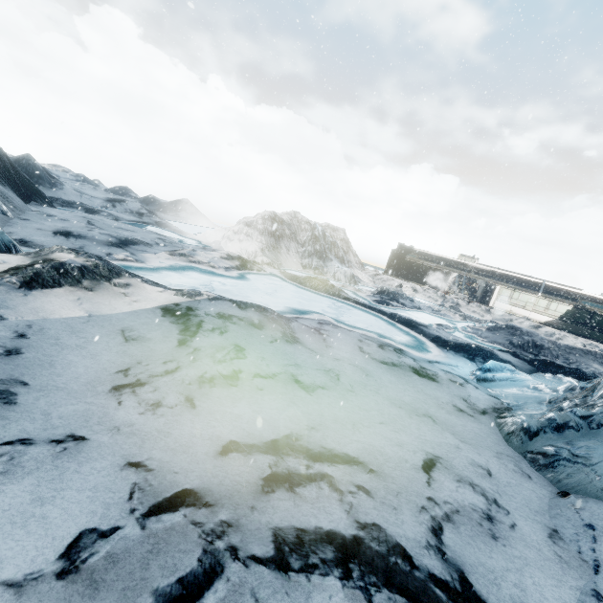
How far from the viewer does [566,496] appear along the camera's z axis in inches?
263

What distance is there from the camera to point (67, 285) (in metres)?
9.96

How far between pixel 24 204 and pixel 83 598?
2719 centimetres

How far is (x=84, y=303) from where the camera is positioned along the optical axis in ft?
31.1

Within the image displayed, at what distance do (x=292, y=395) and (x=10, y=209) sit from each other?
71.7 ft

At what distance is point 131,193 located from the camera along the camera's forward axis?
238ft

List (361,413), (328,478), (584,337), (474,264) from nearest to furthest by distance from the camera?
(328,478) < (361,413) < (584,337) < (474,264)

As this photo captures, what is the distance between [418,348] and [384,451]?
34.9ft

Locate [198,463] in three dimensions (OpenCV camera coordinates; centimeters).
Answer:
(-167, 263, 497)

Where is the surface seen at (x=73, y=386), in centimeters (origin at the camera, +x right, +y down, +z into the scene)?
(-456, 169, 610)

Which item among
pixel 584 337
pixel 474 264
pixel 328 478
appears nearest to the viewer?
pixel 328 478

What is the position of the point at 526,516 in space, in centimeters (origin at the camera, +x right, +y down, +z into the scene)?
(430, 409, 589)

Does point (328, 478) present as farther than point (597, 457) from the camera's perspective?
No

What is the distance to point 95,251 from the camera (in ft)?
55.2

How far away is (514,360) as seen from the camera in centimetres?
1691

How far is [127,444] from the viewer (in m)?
4.97

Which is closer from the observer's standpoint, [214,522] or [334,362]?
[214,522]

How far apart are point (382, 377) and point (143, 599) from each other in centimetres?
883

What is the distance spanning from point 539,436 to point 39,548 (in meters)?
10.4

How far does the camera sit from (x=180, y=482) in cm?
451

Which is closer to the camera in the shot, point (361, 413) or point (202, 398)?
point (202, 398)

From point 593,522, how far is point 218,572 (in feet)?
23.2

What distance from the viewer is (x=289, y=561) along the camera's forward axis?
3594 mm
